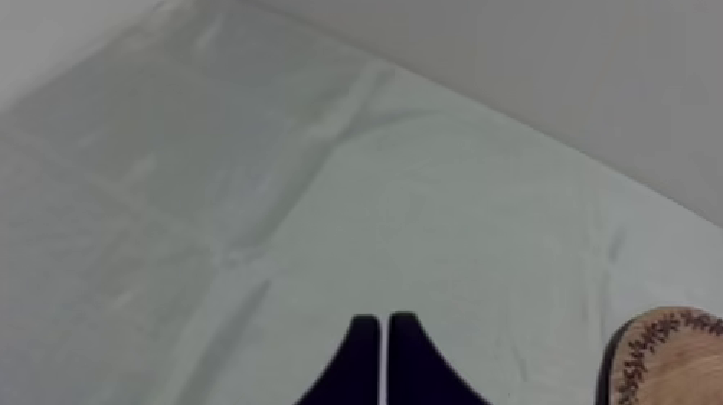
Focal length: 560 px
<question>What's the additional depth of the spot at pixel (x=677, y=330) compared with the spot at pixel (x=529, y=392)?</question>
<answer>3.0 inches behind.</answer>
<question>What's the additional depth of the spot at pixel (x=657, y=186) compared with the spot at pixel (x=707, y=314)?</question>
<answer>6.9 inches behind.</answer>
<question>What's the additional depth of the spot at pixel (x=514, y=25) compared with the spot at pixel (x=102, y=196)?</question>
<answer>8.5 inches behind.</answer>
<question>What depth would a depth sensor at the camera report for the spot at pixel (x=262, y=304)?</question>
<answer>I'd say 13.8 inches.</answer>
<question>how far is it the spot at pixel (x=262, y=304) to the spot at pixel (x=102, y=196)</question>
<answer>Straight line: 5.9 inches.</answer>
